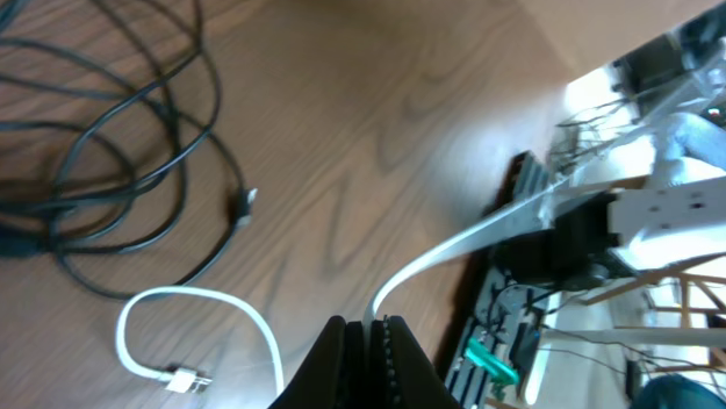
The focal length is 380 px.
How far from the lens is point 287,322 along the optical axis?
0.330 metres

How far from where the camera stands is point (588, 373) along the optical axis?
1787mm

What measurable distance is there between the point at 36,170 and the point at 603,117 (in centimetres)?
326.8

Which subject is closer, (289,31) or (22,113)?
(22,113)

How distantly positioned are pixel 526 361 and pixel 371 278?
1494mm

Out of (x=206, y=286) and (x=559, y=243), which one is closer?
(x=206, y=286)

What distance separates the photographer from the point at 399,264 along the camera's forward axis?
0.415 meters

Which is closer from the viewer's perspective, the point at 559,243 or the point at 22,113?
the point at 22,113

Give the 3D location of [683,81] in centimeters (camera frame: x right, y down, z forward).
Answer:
(249.6, -95.4, 287.6)

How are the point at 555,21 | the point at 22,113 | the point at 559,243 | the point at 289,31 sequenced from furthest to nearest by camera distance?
the point at 555,21
the point at 289,31
the point at 559,243
the point at 22,113

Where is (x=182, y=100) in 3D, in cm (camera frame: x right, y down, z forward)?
(-15.8, -9.1, 33.1)

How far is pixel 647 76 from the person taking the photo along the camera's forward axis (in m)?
3.109

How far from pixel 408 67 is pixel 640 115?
3444mm

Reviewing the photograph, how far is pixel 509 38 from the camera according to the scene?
69.8 centimetres

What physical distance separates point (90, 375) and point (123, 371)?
1.9cm

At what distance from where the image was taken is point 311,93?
40.9 centimetres

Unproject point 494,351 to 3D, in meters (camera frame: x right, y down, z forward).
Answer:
(0.152, 0.170, 0.433)

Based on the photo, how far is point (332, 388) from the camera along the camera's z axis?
0.202 feet

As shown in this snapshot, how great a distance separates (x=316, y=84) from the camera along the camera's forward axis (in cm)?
41.7

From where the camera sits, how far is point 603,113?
9.218ft

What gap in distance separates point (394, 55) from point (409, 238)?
0.249 m

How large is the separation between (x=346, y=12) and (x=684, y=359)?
8.655 feet

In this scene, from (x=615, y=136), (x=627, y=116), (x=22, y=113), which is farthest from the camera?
(x=627, y=116)
